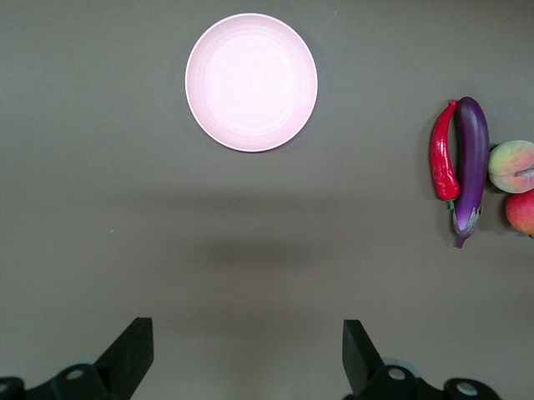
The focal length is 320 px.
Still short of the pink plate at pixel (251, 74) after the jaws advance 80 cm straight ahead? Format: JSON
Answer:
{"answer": false}
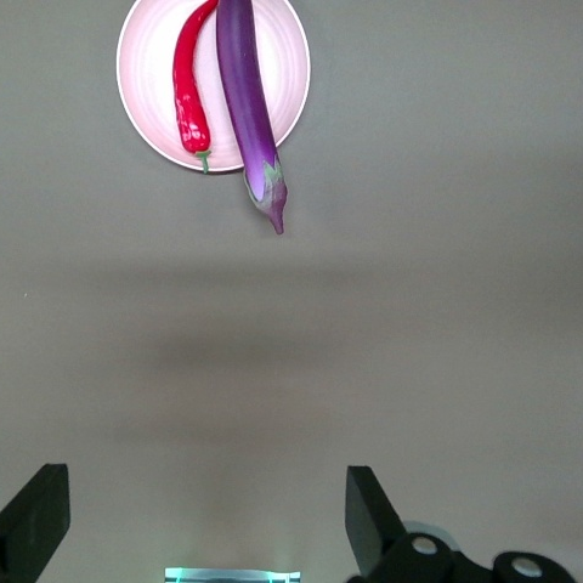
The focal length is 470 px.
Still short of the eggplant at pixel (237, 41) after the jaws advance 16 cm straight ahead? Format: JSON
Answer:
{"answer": true}
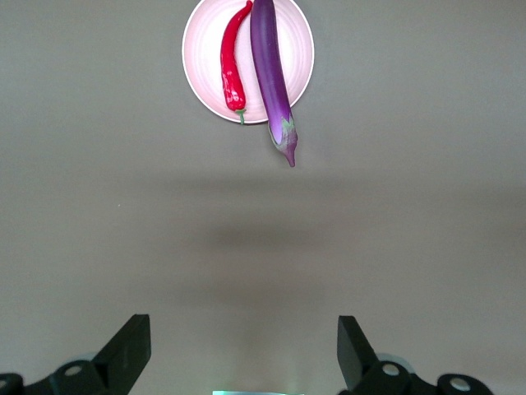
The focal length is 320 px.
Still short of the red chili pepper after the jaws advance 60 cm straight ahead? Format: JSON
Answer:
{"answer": false}
